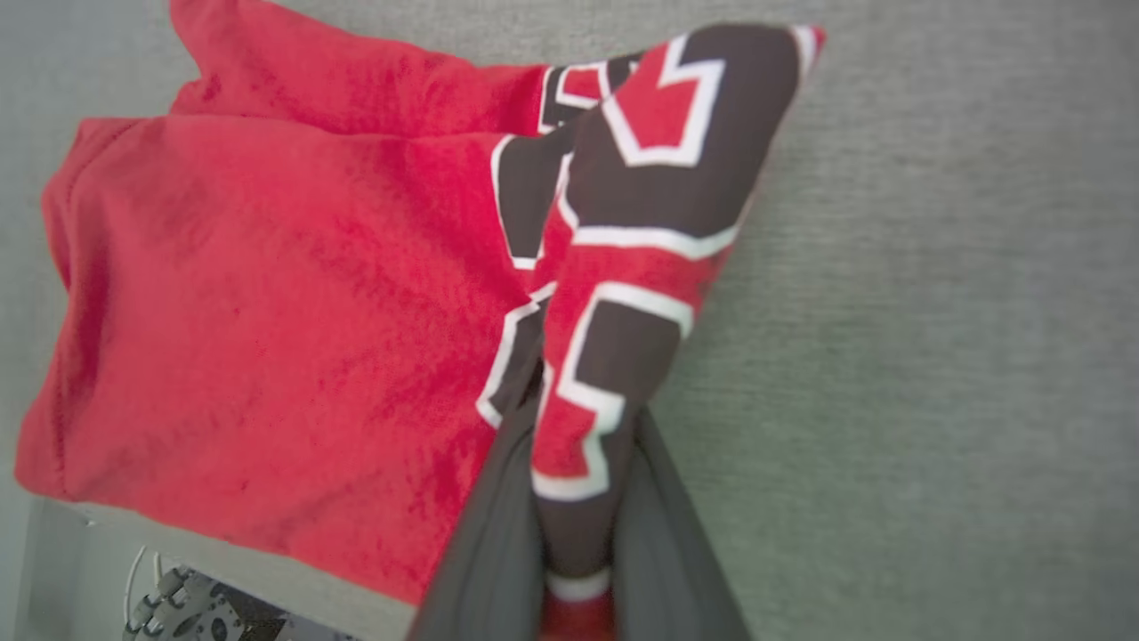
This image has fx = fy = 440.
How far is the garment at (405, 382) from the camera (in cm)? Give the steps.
True size ≈ 16.4 cm
Opposite edges: (385, 592), (438, 54)
Size in the image = √((438 − 385)² + (592 − 54)²) = 541 px
Distance = focal length × true size / size in the image = 440 × 16.4 / 541 = 13.3 cm
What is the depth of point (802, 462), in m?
0.103
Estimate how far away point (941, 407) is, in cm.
9.5
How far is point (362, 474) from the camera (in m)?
0.132
